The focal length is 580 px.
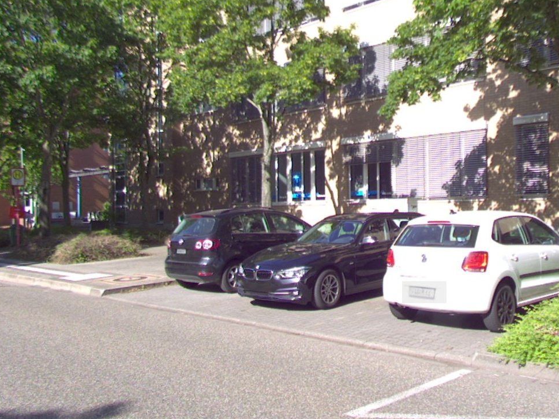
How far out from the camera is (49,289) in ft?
44.4

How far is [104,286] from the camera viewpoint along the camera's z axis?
12.6 meters

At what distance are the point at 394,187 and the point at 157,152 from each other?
11.6 m

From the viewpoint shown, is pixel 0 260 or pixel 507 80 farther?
pixel 0 260

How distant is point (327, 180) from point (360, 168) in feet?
5.76

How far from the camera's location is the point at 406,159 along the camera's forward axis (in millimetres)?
21183

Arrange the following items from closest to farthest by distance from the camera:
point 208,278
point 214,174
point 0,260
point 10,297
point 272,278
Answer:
point 272,278 < point 208,278 < point 10,297 < point 0,260 < point 214,174

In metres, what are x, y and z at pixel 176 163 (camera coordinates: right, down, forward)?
(-5.52, -2.45, 32.33)

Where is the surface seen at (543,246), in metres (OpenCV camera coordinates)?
(3.60, 0.50, 7.50)

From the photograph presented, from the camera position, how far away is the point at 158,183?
3322 centimetres

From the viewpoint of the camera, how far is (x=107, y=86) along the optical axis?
84.1 ft

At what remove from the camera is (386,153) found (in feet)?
71.0

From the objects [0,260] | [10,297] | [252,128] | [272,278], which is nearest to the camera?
[272,278]

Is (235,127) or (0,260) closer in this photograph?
(0,260)

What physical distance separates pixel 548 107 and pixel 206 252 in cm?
1213

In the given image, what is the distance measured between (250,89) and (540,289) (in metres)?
11.9

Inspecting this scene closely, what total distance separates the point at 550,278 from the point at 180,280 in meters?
6.73

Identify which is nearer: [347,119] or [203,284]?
[203,284]

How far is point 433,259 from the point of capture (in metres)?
6.91

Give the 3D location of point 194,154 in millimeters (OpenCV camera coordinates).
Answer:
(-4475, -2853, 31536)

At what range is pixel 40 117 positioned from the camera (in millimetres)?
23501

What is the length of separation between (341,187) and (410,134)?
407 centimetres

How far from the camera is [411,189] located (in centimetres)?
2090
